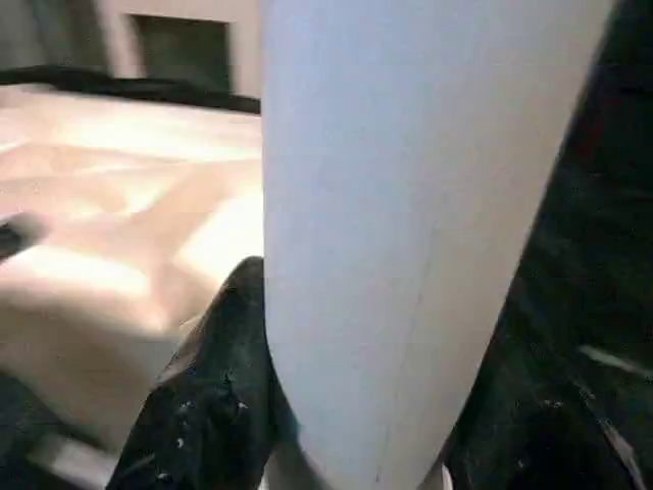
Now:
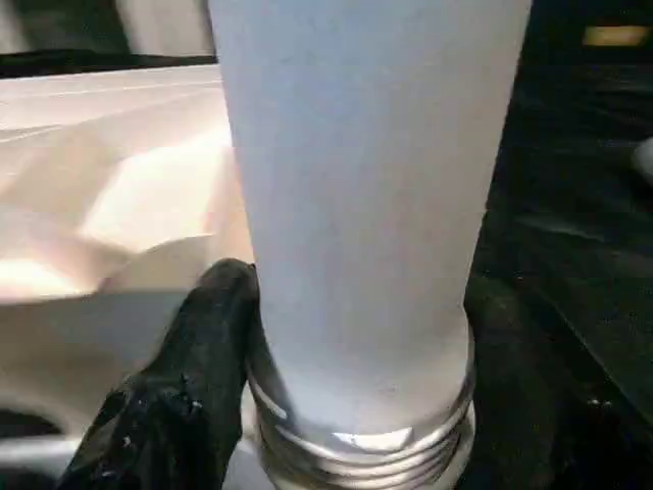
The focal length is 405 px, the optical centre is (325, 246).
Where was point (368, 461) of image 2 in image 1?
out of view
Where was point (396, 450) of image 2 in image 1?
out of view
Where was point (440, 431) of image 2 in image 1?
out of view
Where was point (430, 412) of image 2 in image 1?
out of view
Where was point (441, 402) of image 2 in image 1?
out of view
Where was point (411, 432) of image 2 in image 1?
out of view
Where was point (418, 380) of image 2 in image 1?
out of view
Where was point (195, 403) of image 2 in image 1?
on the gripper
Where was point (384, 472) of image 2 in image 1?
out of view
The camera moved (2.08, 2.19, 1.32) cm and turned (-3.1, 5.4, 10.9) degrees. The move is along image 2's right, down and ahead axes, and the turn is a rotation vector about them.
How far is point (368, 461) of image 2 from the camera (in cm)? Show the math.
In image 1: out of view, so can't triangulate
Estimated depth ≈ 7.2 cm
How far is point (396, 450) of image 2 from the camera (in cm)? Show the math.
In image 1: out of view, so can't triangulate
Estimated depth ≈ 7.2 cm
